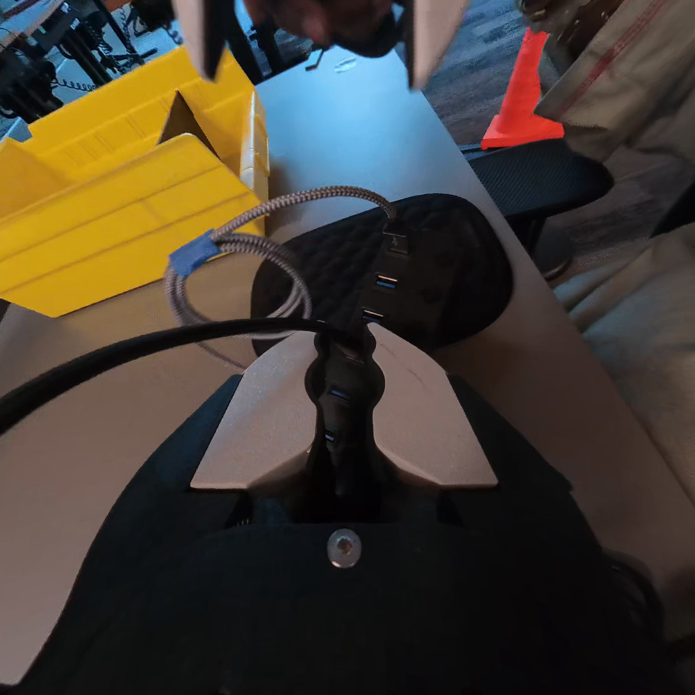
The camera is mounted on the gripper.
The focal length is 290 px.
What's the range from the camera to the grey table located at (357, 131)?
Answer:
Close to 32.1 cm.
What's the range from the camera to the spot at (211, 265)?
Answer:
Close to 29.2 cm.
What's the range from the camera to the yellow bin located at (113, 195)?
Answer:
Close to 21.6 cm.
What's the range from the camera to the orange cone located at (522, 101)?
Answer:
Close to 105.7 cm.
What's the range from the camera to the black USB hub located at (380, 283)?
Answer:
Close to 15.9 cm.
What's the range from the camera to the spot at (415, 456)?
Answer:
Close to 6.8 cm.
Is the separation between the spot at (331, 286) and the camera under 40 cm?
Answer:
Yep.
Which is nearer in depth, the spot at (113, 54) or the spot at (173, 130)?
Answer:
The spot at (173, 130) is closest.
